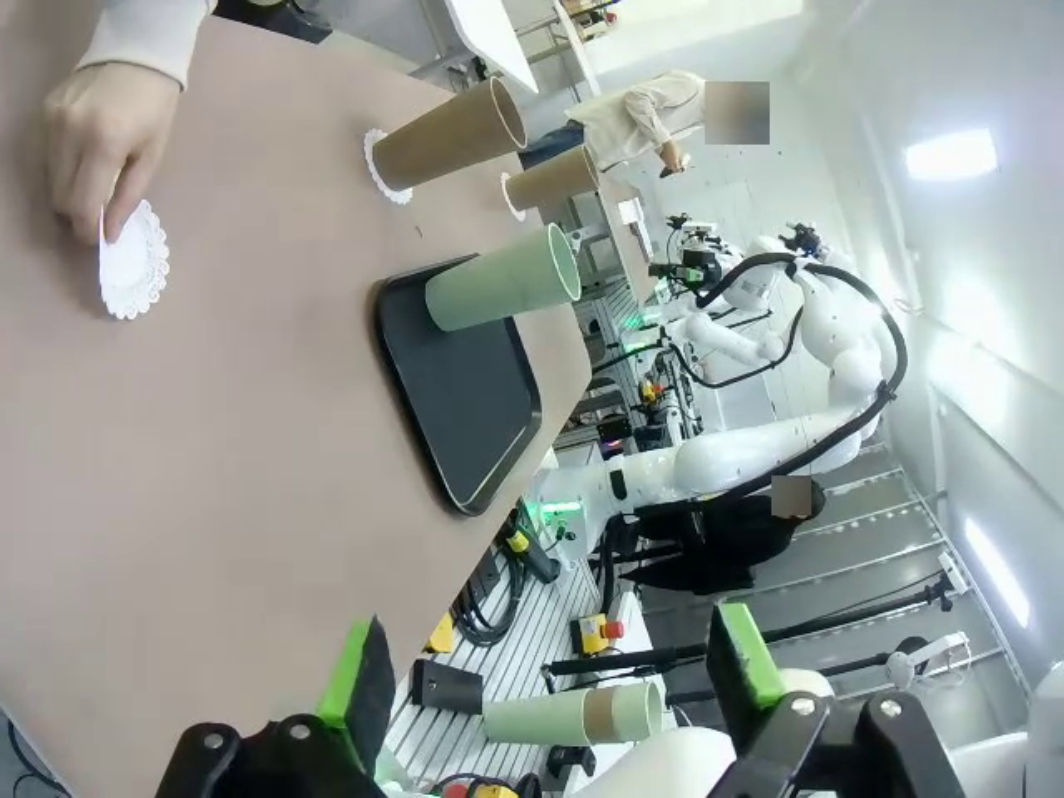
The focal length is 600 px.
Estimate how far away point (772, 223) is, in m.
5.12
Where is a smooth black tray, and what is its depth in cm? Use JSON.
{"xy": [467, 386], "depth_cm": 70.2}
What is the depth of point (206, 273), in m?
0.37
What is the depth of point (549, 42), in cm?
356.1
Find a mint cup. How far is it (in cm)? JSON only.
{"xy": [529, 275], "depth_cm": 60.4}
